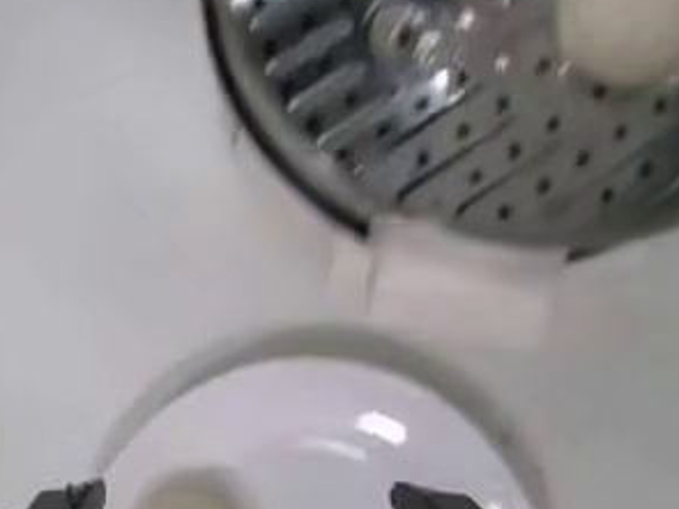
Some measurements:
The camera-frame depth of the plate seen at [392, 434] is 509 mm.
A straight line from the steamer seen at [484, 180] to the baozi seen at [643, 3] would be 102 mm long.
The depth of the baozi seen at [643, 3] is 384 mm.
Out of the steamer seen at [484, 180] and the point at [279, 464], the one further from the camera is the point at [279, 464].
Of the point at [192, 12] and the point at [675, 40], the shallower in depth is the point at [675, 40].
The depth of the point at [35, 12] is 538 mm.
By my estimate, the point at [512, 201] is 407 mm from the camera.
